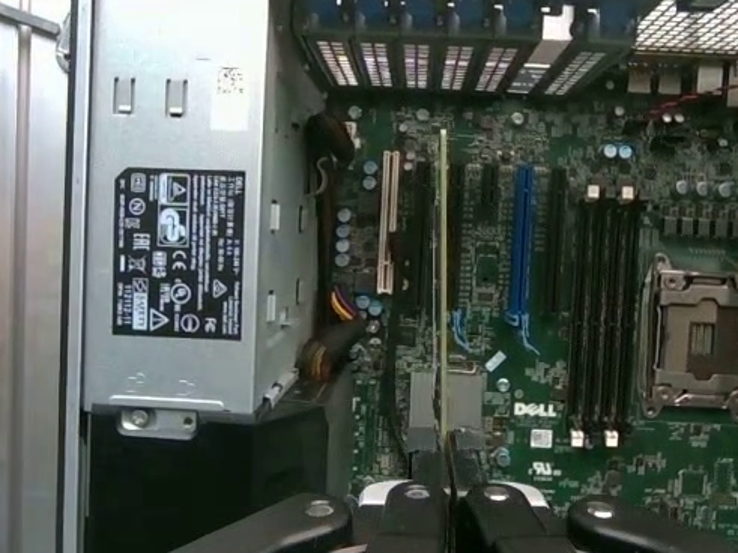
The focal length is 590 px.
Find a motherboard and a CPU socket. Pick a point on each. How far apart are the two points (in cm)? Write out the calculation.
Motherboard: pixel (645, 257), depth ≈ 36.6 cm
CPU socket: pixel (702, 332), depth ≈ 36.4 cm
Gap in the image plane ≈ 5.8 cm
Depth gap = 36.6 - 36.4 = 0.2 cm
Total distance = √(gap in the image plane² + depth gap²) = √(5.8² + 0.2²) = 5.8 cm
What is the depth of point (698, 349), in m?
0.36
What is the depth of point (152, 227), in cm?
22.4
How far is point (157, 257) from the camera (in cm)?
22.5
